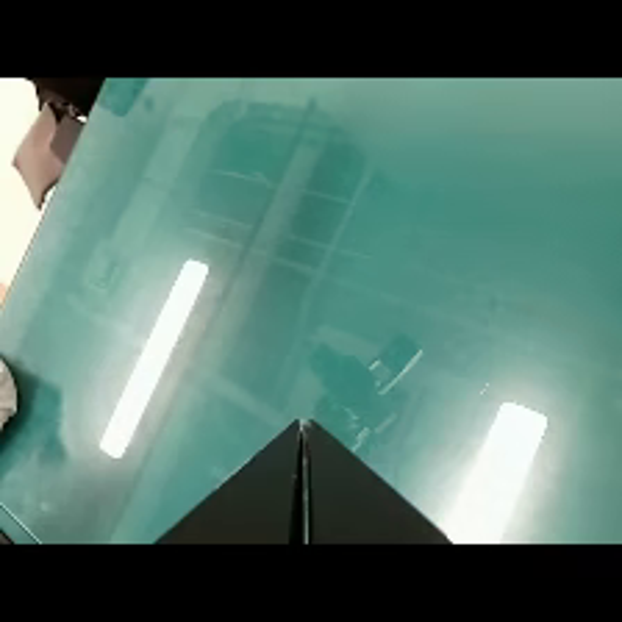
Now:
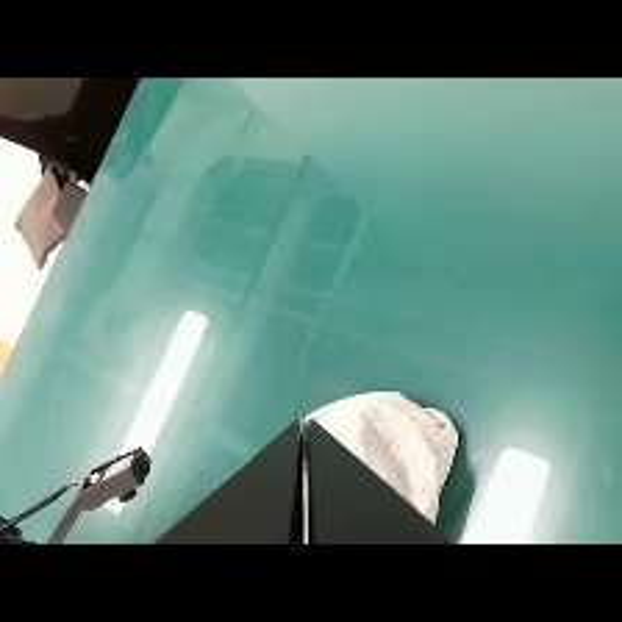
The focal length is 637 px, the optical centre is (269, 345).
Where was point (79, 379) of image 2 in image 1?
[78, 326]
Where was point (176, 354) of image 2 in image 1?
[176, 303]
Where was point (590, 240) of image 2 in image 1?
out of view
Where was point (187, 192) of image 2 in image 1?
[188, 137]
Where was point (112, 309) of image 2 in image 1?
[111, 256]
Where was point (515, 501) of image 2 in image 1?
[510, 457]
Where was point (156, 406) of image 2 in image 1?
[156, 355]
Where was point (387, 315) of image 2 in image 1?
[390, 268]
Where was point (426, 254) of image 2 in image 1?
[432, 206]
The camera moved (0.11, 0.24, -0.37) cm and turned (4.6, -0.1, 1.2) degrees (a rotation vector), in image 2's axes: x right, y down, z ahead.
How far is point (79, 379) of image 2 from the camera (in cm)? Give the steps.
Same point in image 1: (78, 326)
Lens distortion: small
Corrected for the turn = (78, 326) rotated by (-4.6, 0.1, -1.2) degrees = (79, 381)
Disparity in y = 381 − 379 = 2 px, too small to triangulate
Depth ≈ 77.3 cm
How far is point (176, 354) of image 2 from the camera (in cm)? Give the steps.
Same point in image 1: (176, 303)
Lens distortion: small
Corrected for the turn = (176, 303) rotated by (-4.6, 0.1, -1.2) degrees = (177, 356)
Disparity in y = 356 − 354 = 2 px, too small to triangulate
Depth ≈ 68.7 cm
